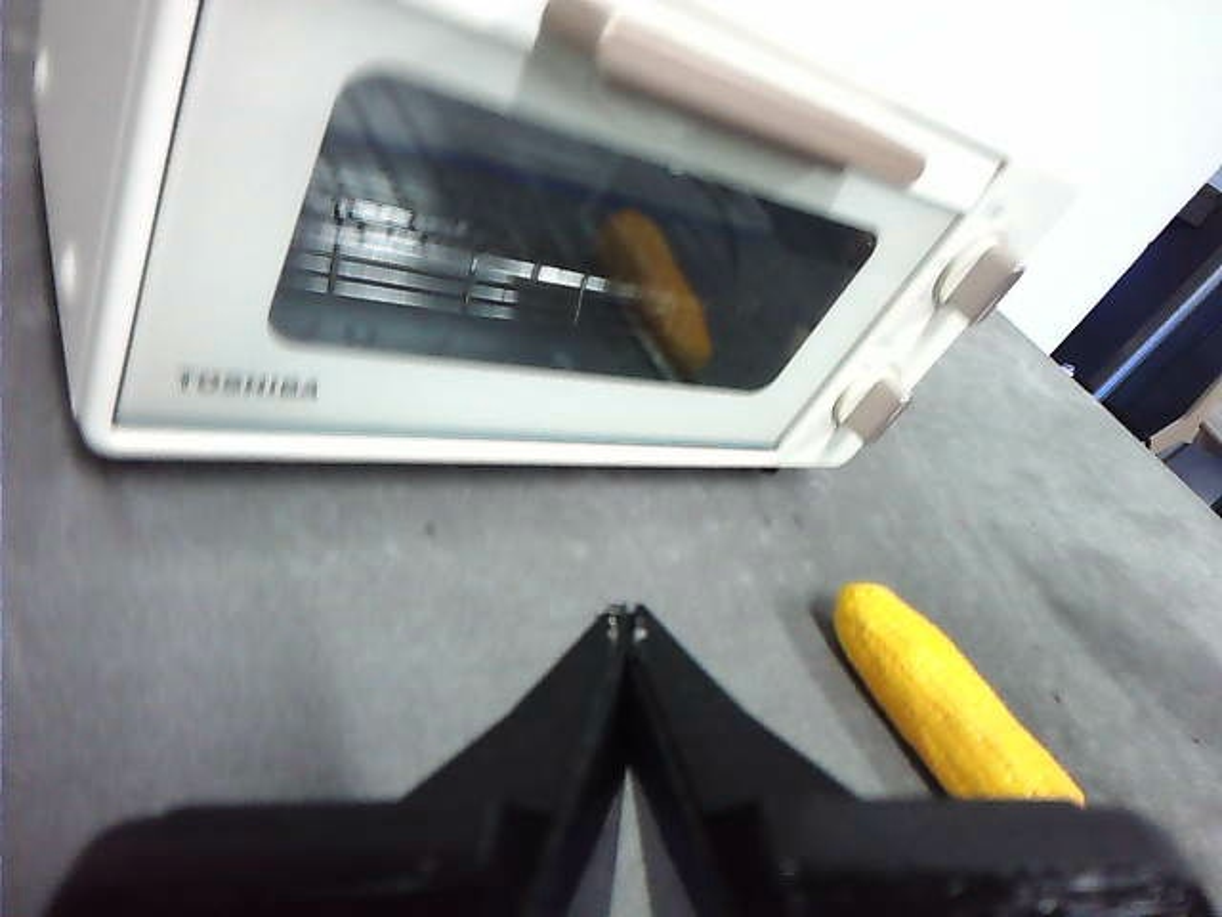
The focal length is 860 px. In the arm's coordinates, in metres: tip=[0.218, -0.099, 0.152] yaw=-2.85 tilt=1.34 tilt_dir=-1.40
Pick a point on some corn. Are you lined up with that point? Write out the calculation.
Corn: at (946, 698)
Spot straight below the gripper: below the picture
Offset right in the picture ≈ 0.209 m
Offset up in the picture ≈ 0.157 m
Picture right, in the arm's axes = (cos(yaw), sin(yaw)) = (cos(-2.85), sin(-2.85)) = (-0.958, -0.287)
Picture up, in the arm's axes = (-sin(yaw), cos(yaw)) = (0.287, -0.958)
Move = offset right * picture right + offset up * picture up = 0.209 * (-0.958, -0.287) + 0.157 * (0.287, -0.958) = (-0.155, -0.210) m
Target = tip + move = (0.218, -0.099) + (-0.155, -0.210) = (0.063, -0.309) m
Distance to move = sqrt((-0.155)^2 + (-0.210)^2) = 0.261 m
Lined up (within 0.02 m)? 0.261 >= 0.02, so no
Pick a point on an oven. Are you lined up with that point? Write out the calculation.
Oven: at (231, 344)
Spot straight below the gripper: below the picture
Offset right in the picture ≈ -0.092 m
Offset up in the picture ≈ 0.141 m
Picture right, in the arm's axes = (cos(yaw), sin(yaw)) = (cos(-2.85), sin(-2.85)) = (-0.958, -0.287)
Picture up, in the arm's axes = (-sin(yaw), cos(yaw)) = (0.287, -0.958)
Move = offset right * picture right + offset up * picture up = -0.092 * (-0.958, -0.287) + 0.141 * (0.287, -0.958) = (0.129, -0.109) m
Target = tip + move = (0.218, -0.099) + (0.129, -0.109) = (0.347, -0.208) m
Distance to move = sqrt(0.129^2 + (-0.109)^2) = 0.169 m
Lined up (within 0.02 m)? 0.169 >= 0.02, so no
